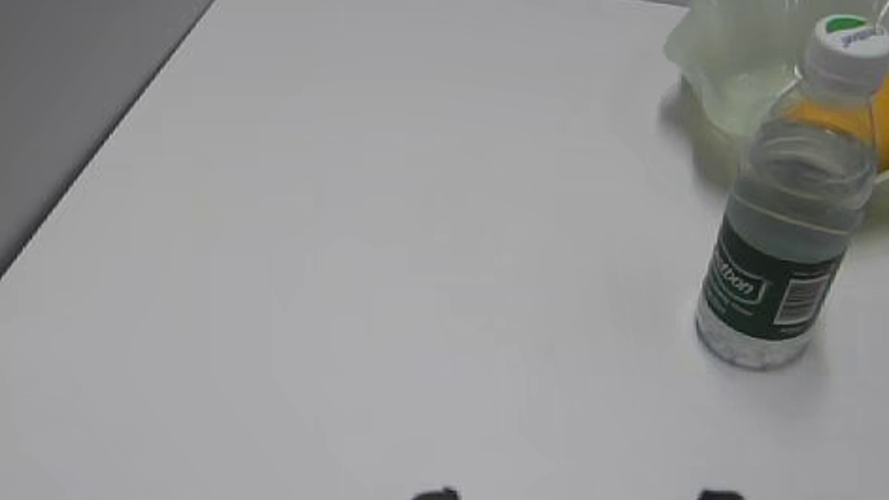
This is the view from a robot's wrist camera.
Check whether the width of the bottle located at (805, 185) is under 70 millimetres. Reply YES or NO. YES.
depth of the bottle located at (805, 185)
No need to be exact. 38 centimetres.
